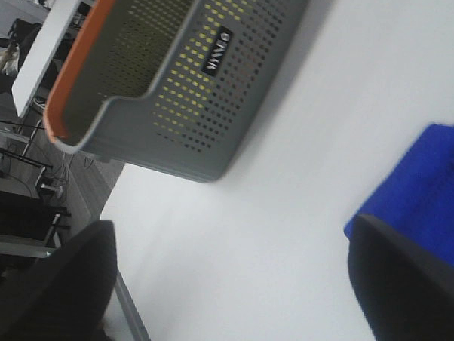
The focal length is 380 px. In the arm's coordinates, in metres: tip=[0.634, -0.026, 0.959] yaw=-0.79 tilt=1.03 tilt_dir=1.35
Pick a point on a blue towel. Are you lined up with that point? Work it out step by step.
Blue towel: at (422, 201)
Going straight down, the gripper lands at: (425, 289)
Gap right in the image ≈ 0.015 m
Gap up in the image ≈ 0.057 m
Image right, in the arm's axes = (cos(yaw), sin(yaw)) = (cos(-0.79), sin(-0.79)) = (0.704, -0.710)
Image up, in the arm's axes = (-sin(yaw), cos(yaw)) = (0.710, 0.704)
Move = gap right × image right + gap up × image up = 0.015 × (0.704, -0.710) + 0.057 × (0.710, 0.704) = (0.051, 0.029) m
New position = tip + move = (0.634, -0.026) + (0.051, 0.029) = (0.685, 0.003) m
Distance to move = √(0.051² + 0.029²) = 0.059 m
Lined up (within 0.02 m)? 0.059 ≥ 0.02, so no
